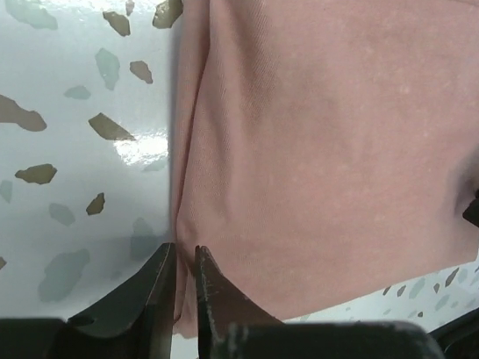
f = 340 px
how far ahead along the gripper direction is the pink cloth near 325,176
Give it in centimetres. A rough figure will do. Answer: Around 4 centimetres to go.
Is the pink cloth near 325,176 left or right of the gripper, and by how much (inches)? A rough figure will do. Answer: Looks like 3 inches right.
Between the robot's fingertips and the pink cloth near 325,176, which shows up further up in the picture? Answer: In the picture, the pink cloth near 325,176 appears further up.
